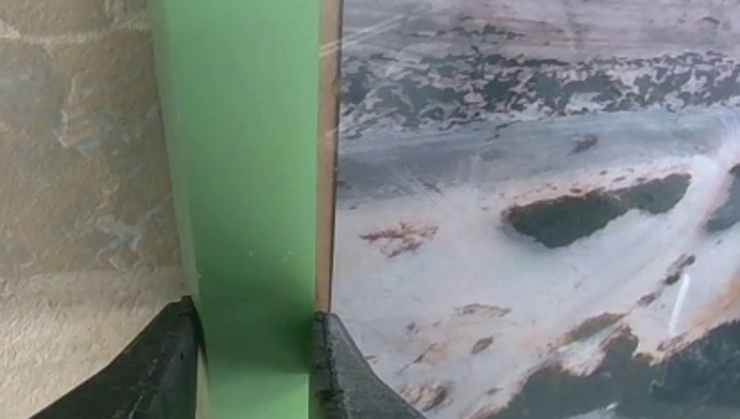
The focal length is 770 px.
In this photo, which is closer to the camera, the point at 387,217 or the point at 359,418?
the point at 359,418

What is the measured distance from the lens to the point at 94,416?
8.7 cm

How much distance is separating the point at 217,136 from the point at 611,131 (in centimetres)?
8.5

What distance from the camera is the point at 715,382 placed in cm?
25.0

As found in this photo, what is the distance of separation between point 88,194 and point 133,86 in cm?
2.2

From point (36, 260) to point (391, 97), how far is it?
0.069 meters

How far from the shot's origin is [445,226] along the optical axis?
159 millimetres

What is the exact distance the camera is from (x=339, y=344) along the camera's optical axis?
120 mm

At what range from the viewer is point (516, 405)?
0.700 feet

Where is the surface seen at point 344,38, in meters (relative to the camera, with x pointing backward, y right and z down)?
(-0.123, -0.004, -0.027)

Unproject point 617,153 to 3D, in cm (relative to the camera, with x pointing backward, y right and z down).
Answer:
(-16.5, 5.1, -1.2)

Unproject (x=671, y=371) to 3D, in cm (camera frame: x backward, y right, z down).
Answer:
(-23.5, 8.7, 4.7)

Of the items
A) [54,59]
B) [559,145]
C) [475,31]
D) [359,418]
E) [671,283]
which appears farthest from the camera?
[671,283]

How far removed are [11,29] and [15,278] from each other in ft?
0.161

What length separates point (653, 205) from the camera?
181mm

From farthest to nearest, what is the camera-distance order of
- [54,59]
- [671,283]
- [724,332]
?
[724,332], [671,283], [54,59]

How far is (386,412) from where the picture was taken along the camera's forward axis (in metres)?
0.094

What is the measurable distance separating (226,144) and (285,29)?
0.020m

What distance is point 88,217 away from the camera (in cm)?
13.2

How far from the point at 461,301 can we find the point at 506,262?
0.044 ft

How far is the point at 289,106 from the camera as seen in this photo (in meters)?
0.117

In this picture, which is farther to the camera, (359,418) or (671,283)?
(671,283)

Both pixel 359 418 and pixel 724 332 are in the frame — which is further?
pixel 724 332
